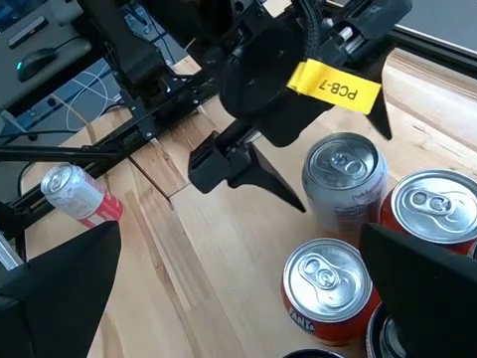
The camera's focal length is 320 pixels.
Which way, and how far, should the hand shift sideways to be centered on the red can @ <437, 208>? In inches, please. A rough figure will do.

right 5

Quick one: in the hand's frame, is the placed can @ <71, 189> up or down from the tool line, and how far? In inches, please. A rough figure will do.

down 5

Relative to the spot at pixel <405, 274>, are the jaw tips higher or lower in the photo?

higher

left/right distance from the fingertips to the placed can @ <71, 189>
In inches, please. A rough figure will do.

left 9

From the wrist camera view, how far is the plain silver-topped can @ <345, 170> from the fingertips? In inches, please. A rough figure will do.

6

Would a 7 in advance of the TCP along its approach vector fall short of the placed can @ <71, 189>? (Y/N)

Y

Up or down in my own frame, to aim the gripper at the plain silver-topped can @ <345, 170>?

down

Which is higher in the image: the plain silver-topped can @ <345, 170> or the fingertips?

the plain silver-topped can @ <345, 170>

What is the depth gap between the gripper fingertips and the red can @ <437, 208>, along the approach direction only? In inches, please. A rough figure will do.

3

